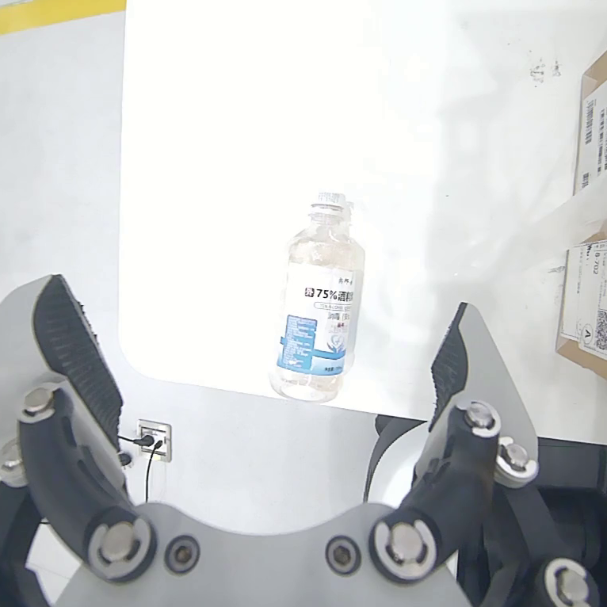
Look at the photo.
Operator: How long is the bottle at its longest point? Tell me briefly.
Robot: 0.179 meters or so.
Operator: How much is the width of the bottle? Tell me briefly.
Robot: 0.069 meters, roughly.
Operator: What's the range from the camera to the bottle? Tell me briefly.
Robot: Depth: 0.312 meters.
